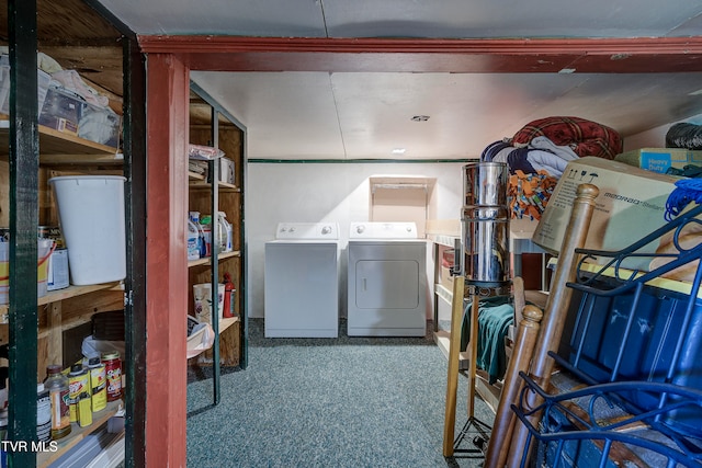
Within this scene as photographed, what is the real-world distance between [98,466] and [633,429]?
1.66 m

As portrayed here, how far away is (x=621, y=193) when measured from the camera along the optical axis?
106 centimetres

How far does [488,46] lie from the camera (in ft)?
3.65

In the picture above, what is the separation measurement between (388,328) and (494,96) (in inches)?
86.3

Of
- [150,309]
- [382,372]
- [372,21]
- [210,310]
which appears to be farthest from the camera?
[382,372]

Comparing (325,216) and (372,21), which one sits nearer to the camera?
(372,21)

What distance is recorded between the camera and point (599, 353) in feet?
2.95

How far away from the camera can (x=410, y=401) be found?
2.07 meters

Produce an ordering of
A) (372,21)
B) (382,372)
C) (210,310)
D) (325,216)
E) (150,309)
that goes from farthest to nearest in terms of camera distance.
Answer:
1. (325,216)
2. (382,372)
3. (210,310)
4. (150,309)
5. (372,21)

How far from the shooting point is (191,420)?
1903mm

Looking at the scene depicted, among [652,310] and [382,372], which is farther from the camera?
[382,372]

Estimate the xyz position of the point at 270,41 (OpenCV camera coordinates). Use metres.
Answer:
(-0.28, -0.66, 1.12)

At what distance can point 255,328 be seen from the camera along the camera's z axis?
3.42 metres

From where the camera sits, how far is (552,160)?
5.00 ft

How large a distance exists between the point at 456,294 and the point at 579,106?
51.9 inches

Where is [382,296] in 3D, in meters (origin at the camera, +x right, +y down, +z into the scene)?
(0.30, 0.61, 3.16)

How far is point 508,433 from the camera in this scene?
39.3 inches

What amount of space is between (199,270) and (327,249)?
1173 mm

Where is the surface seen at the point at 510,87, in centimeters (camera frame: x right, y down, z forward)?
(80, -74, 163)

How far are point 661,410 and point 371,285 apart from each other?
104 inches

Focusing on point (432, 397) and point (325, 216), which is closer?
point (432, 397)

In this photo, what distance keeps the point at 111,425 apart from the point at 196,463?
18.4 inches

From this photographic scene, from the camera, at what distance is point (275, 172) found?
3678 millimetres
